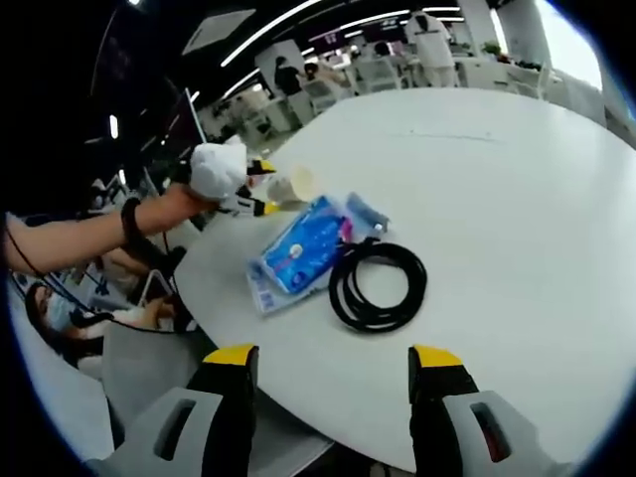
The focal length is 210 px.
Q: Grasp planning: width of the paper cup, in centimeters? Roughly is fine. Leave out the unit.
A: 5
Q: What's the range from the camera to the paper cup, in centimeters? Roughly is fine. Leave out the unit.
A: 38
